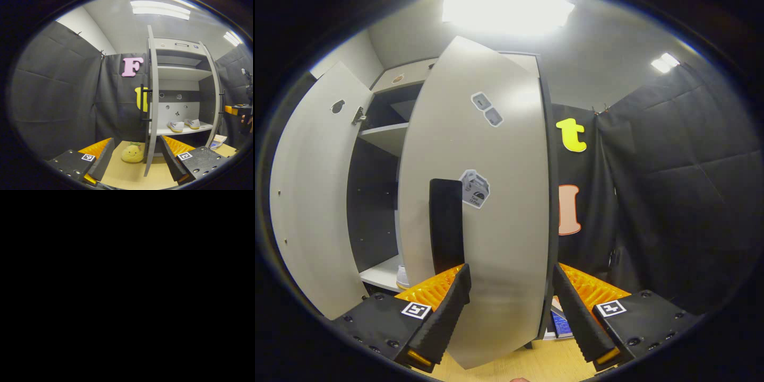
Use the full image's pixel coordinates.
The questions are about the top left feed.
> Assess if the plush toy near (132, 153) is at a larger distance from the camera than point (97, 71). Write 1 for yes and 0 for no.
0
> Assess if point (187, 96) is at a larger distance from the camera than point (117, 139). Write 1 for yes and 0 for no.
0
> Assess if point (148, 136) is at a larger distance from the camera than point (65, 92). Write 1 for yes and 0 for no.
0
